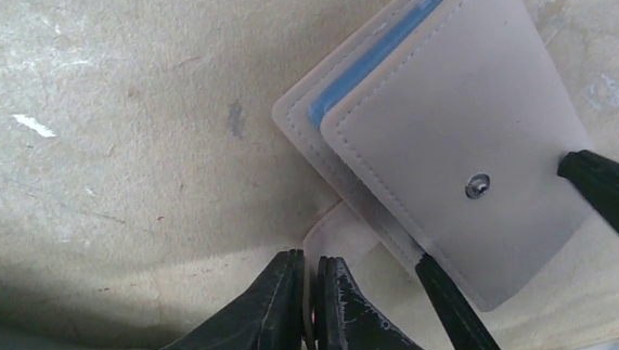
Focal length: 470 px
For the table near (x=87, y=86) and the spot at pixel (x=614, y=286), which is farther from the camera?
That's the spot at pixel (x=614, y=286).
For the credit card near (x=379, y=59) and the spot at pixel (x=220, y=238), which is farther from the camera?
That's the spot at pixel (x=220, y=238).
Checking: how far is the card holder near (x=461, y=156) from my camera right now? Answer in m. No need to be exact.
Around 0.14 m.
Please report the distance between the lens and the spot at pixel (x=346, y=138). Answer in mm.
The depth is 125 mm.
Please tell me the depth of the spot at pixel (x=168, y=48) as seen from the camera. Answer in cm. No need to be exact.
Its depth is about 13 cm.
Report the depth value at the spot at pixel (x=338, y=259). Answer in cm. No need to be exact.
13 cm or so.
